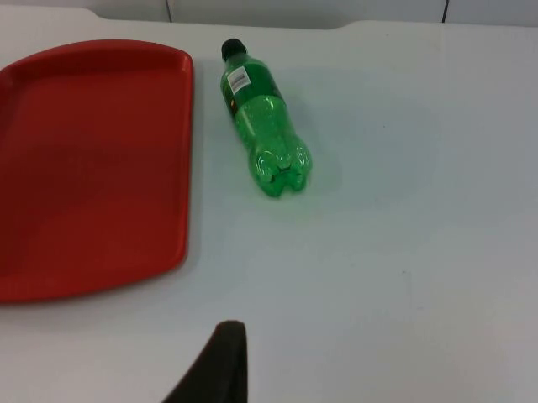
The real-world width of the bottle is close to 2.2 inches.
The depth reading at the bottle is 19.2 inches.
